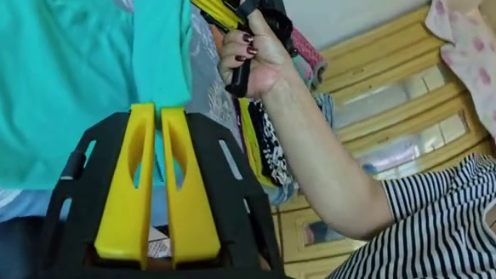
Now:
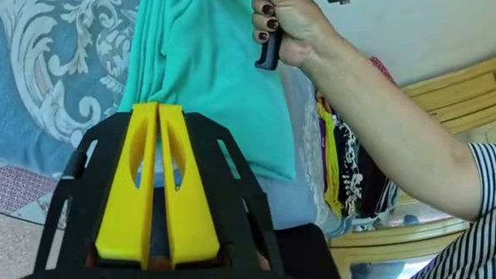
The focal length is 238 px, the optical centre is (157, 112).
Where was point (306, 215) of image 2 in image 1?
hidden
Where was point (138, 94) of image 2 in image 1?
out of view
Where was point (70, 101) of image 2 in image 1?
out of view
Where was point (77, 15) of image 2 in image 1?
out of view
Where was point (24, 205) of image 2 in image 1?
out of view
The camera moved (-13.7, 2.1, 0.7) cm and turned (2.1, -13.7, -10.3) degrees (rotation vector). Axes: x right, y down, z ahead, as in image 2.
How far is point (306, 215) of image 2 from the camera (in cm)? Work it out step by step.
In image 1: hidden, so can't triangulate
Depth by eye ~ 53.4 cm
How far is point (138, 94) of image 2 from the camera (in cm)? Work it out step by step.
In image 1: out of view, so can't triangulate
Depth by eye ~ 21.0 cm
